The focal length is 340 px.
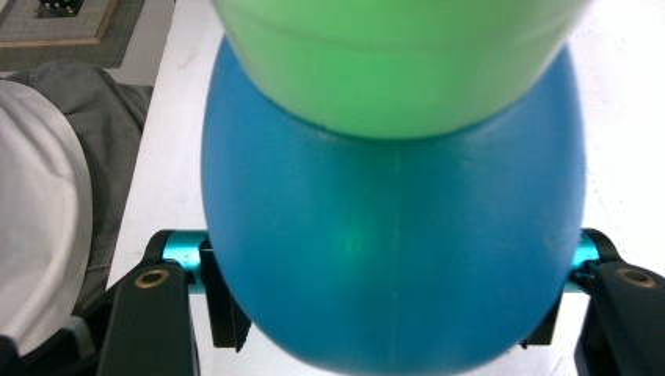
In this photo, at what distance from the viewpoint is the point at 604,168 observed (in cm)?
21.4

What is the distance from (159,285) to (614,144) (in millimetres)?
270

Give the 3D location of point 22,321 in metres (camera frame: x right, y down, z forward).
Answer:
(-0.195, 0.085, 0.214)

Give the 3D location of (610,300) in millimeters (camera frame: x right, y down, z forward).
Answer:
(53, 22, 65)

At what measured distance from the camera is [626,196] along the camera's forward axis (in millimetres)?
205

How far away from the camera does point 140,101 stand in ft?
1.069

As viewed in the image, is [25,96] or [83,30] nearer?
[25,96]

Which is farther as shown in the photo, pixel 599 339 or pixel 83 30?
pixel 83 30

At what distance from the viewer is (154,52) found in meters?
1.167

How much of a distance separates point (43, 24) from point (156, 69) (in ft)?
1.687

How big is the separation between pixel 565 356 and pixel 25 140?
14.79 inches

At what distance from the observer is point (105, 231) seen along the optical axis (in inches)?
10.79

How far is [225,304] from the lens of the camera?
8.5 centimetres

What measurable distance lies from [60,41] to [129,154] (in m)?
1.296

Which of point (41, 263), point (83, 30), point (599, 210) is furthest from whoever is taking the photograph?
point (83, 30)

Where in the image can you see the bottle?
(392, 259)

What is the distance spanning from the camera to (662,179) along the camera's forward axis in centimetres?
20.8

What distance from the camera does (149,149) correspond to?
0.809 feet
